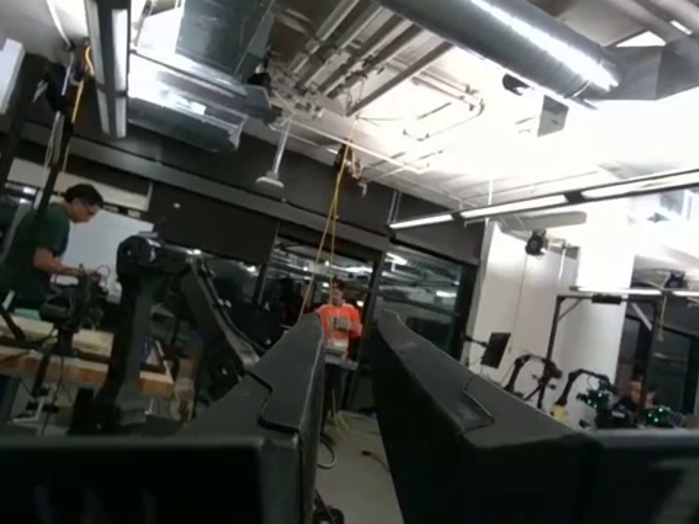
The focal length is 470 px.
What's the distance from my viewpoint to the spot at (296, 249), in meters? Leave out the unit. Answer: 4.828
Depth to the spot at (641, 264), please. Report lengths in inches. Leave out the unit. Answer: 193.8
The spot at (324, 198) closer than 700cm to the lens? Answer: Yep
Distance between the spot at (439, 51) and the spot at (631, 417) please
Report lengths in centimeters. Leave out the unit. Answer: 271.3
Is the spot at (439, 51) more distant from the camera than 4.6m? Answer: Nope
